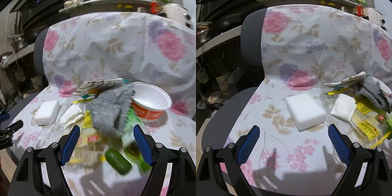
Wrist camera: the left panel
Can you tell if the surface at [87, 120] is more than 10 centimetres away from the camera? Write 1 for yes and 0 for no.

1

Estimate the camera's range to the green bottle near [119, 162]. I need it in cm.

Approx. 13.8 centimetres

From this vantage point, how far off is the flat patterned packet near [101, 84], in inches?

Approx. 9.4 inches

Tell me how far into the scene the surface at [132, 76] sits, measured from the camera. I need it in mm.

Approx. 300 millimetres

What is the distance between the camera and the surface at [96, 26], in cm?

Approx. 25.3 centimetres

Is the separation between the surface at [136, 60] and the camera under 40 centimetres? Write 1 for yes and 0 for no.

1

